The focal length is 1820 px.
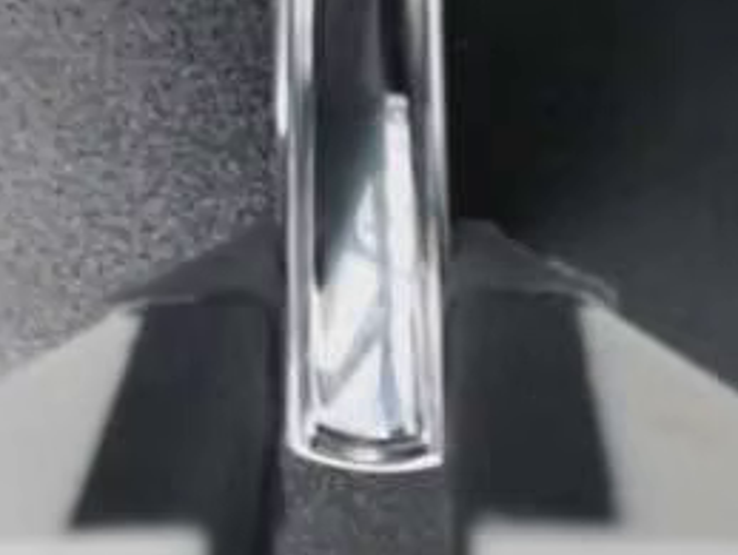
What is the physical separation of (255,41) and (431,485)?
49 mm

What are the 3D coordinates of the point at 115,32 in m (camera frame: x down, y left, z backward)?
(-0.021, 0.021, -0.152)

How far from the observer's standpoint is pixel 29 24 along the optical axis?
152 millimetres

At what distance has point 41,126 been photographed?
157 millimetres

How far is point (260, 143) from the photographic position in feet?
0.512

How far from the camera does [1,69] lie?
6.10 inches

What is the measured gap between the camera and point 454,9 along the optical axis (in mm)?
148

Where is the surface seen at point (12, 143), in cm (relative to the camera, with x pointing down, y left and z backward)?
(-1.2, 3.1, -15.9)

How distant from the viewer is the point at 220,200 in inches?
6.27

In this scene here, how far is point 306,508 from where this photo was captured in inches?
6.99

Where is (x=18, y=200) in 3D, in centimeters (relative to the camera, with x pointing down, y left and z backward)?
(-0.7, 3.1, -16.2)

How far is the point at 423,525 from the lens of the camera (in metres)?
0.177

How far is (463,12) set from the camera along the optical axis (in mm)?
148
